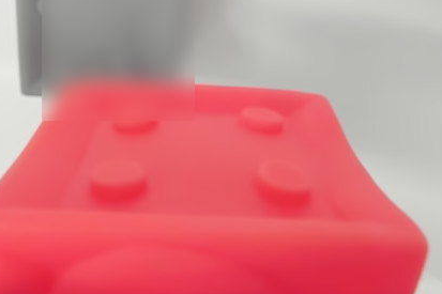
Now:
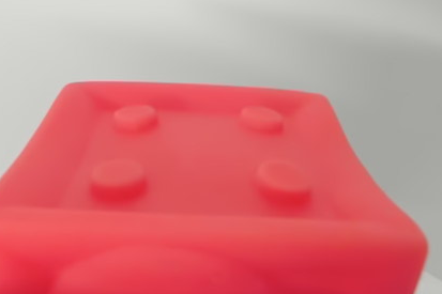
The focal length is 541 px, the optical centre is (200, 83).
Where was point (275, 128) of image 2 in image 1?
moved
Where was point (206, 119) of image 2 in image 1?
moved
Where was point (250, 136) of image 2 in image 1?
moved
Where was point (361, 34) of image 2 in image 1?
out of view
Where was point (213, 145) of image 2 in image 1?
moved
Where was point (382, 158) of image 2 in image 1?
out of view
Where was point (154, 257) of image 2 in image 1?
moved
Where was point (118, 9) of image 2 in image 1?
out of view
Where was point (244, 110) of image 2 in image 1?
moved
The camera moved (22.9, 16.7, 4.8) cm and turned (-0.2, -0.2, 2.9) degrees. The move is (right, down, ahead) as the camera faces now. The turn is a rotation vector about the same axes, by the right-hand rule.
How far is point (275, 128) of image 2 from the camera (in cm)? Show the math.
In image 1: it moved, so can't triangulate
Depth by eye: about 9.5 cm
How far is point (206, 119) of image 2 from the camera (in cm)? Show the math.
In image 1: it moved, so can't triangulate
Depth by eye: about 9.9 cm
